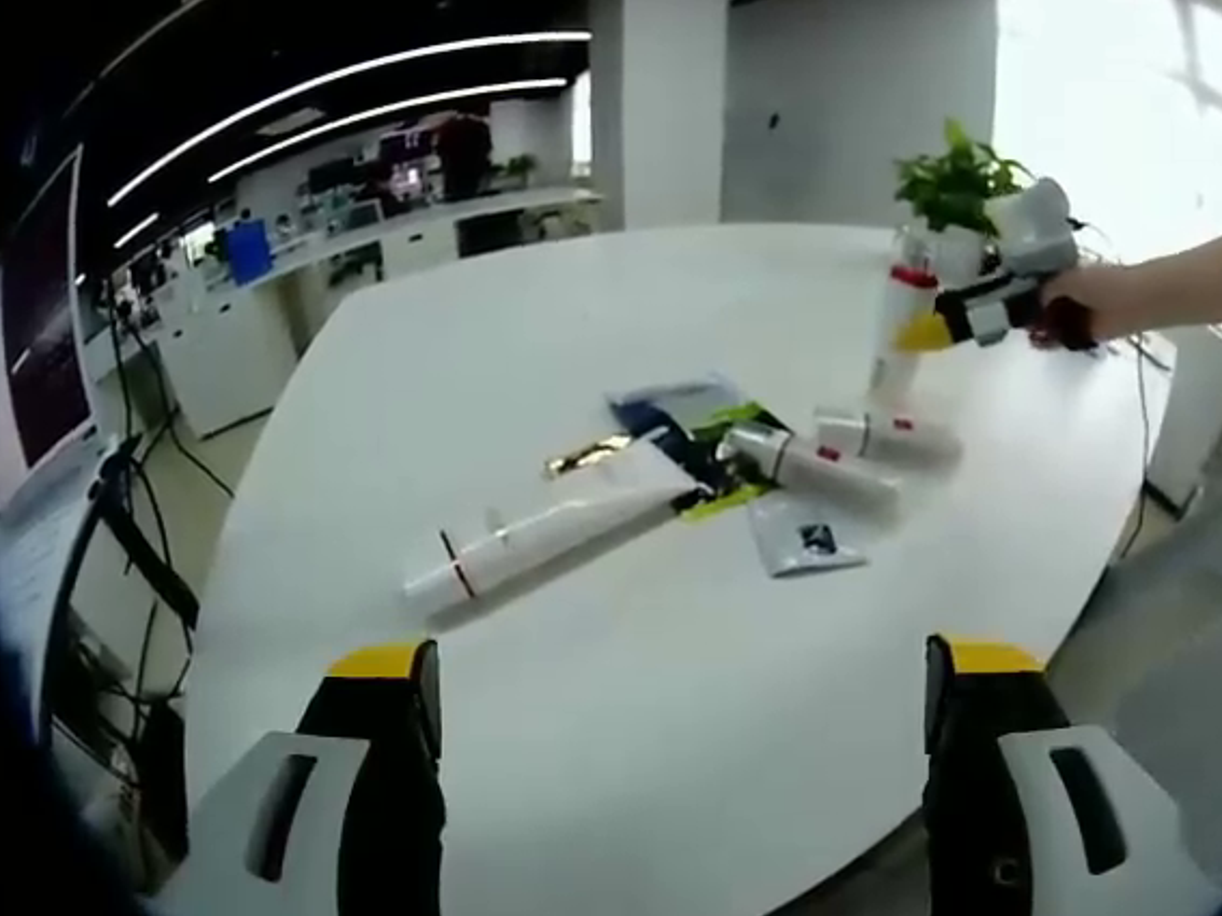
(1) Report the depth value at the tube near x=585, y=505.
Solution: 261 millimetres
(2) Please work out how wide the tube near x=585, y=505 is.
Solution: 36 millimetres
